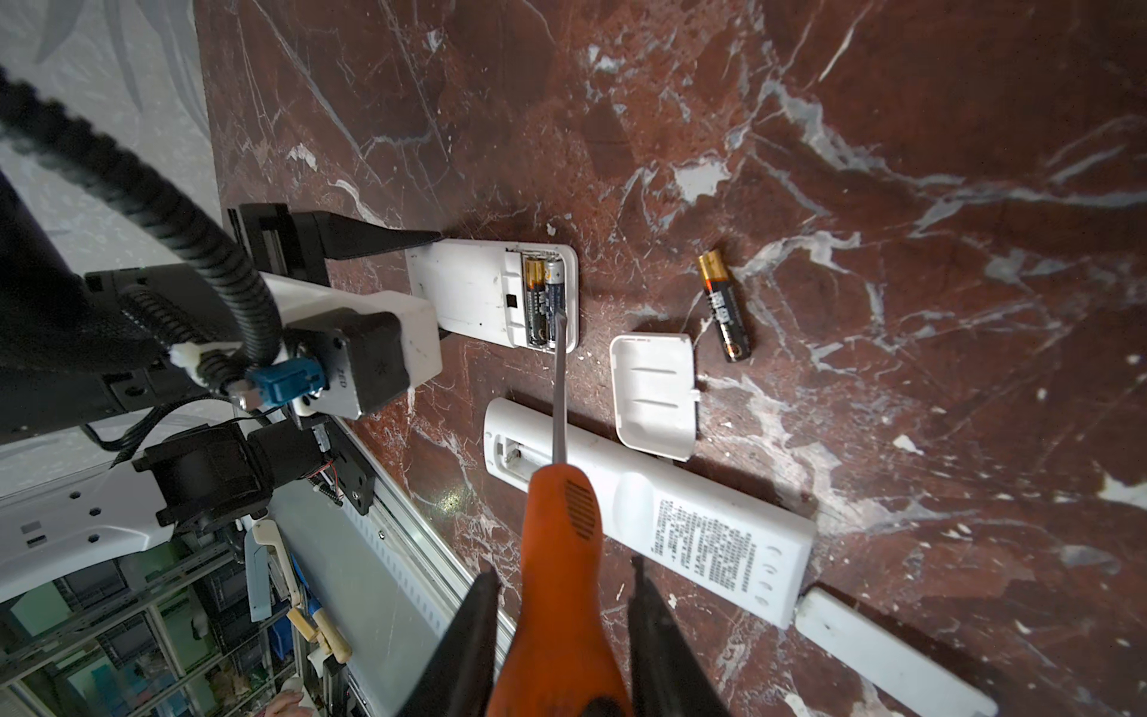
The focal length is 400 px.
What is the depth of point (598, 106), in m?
0.180
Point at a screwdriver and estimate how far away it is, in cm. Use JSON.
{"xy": [559, 670], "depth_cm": 6.7}
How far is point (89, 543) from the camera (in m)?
0.309
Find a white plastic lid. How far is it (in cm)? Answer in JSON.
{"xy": [651, 359], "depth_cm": 19.4}
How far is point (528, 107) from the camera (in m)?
0.201
